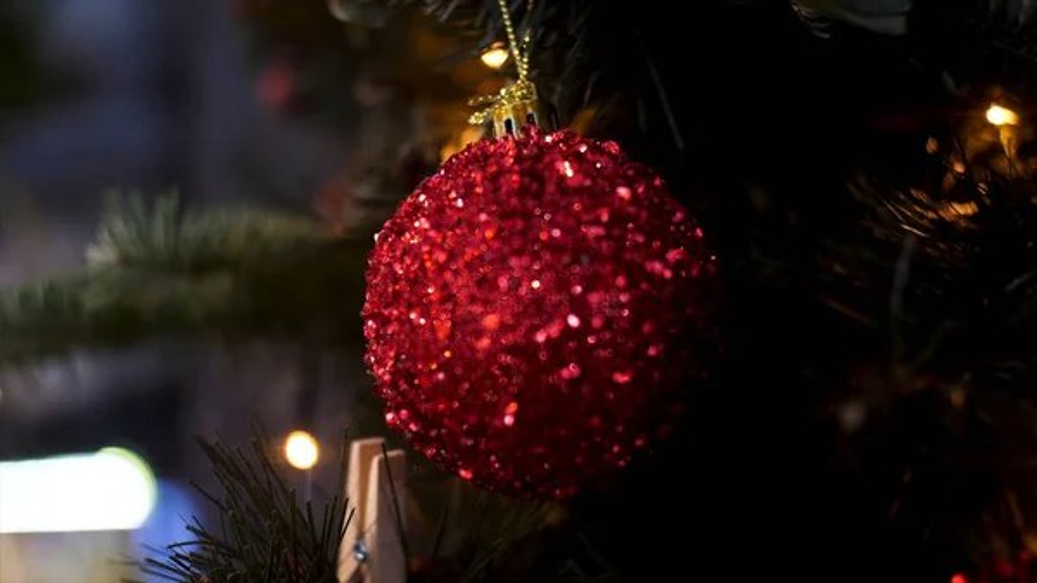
* **extra depth of the point at (782, 40) over the red christmas ornament located at (536, 312):** 6 cm.
* **the point at (718, 75) observed depth:** 39 cm.
* **range to the point at (944, 44):** 36 cm.
* **real distance the point at (718, 75) to the red christmas ornament located at (536, 312):** 10 cm.
